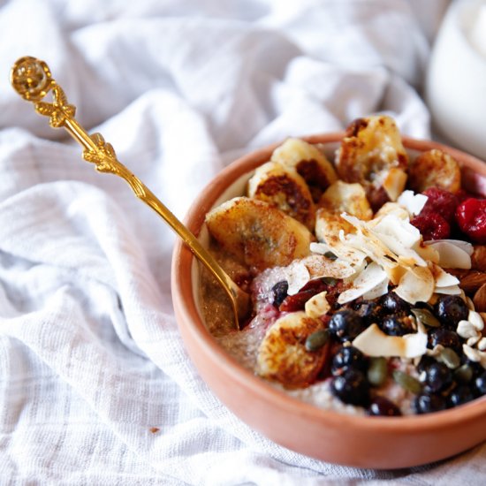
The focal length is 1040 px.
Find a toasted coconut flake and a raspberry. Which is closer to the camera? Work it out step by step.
Toasted coconut flake: pixel (390, 344), depth ≈ 35.6 cm
Raspberry: pixel (431, 225), depth ≈ 40.0 cm
Compare the depths: 35.6 < 40.0
Closer: toasted coconut flake
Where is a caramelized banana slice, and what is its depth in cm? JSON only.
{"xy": [258, 232], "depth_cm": 39.9}
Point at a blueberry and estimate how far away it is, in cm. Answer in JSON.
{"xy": [345, 324], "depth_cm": 35.8}
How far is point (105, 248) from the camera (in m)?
0.441
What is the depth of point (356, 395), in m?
0.345
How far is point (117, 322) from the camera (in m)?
0.427
